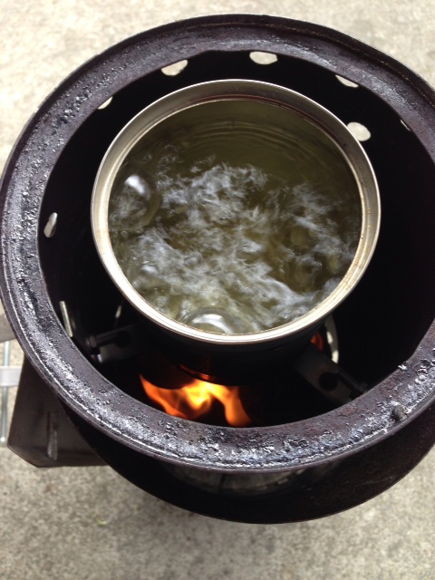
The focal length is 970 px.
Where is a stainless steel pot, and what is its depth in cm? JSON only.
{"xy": [285, 107], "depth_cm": 43.5}
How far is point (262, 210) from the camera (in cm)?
46.3
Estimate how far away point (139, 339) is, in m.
0.482
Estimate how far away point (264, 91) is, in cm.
43.2
